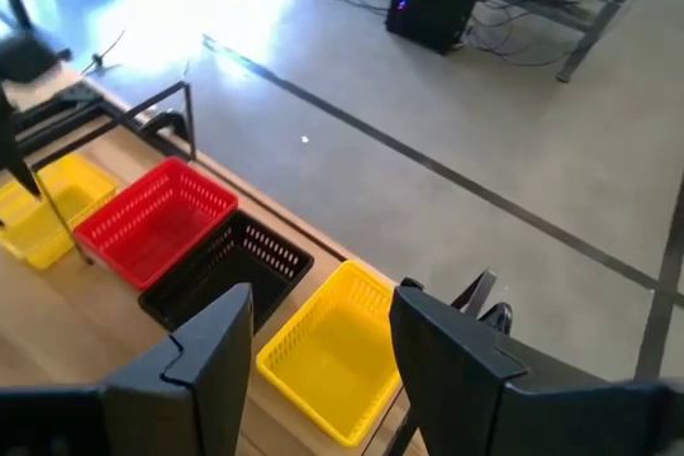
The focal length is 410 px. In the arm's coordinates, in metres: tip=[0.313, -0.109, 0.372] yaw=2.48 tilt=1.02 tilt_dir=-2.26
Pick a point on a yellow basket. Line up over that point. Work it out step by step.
Yellow basket: at (327, 362)
Going straight down, the gripper lands: below the picture
Gap right in the picture ≈ 0.051 m
Gap up in the picture ≈ 0.111 m
Picture right, in the arm's axes = (cos(yaw), sin(yaw)) = (cos(2.48), sin(2.48)) = (-0.789, 0.614)
Picture up, in the arm's axes = (-sin(yaw), cos(yaw)) = (-0.614, -0.789)
Move = gap right × picture right + gap up × picture up = 0.051 × (-0.789, 0.614) + 0.111 × (-0.614, -0.789) = (-0.108, -0.056) m
Target = tip + move = (0.313, -0.109) + (-0.108, -0.056) = (0.205, -0.165) m
Distance to move = √((-0.108)² + (-0.056)²) = 0.122 m
Lined up to begin with (within 0.02 m)? 0.122 ≥ 0.02, so no
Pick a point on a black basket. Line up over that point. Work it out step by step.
Black basket: at (243, 253)
Going straight down, the gripper lands: below the picture
Gap right in the picture ≈ -0.050 m
Gap up in the picture ≈ 0.258 m
Picture right, in the arm's axes = (cos(yaw), sin(yaw)) = (cos(2.48), sin(2.48)) = (-0.789, 0.614)
Picture up, in the arm's axes = (-sin(yaw), cos(yaw)) = (-0.614, -0.789)
Move = gap right × picture right + gap up × picture up = -0.050 × (-0.789, 0.614) + 0.258 × (-0.614, -0.789) = (-0.119, -0.234) m
Target = tip + move = (0.313, -0.109) + (-0.119, -0.234) = (0.194, -0.343) m
Distance to move = √((-0.119)² + (-0.234)²) = 0.263 m
Lined up to begin with (within 0.02 m)? 0.263 ≥ 0.02, so no
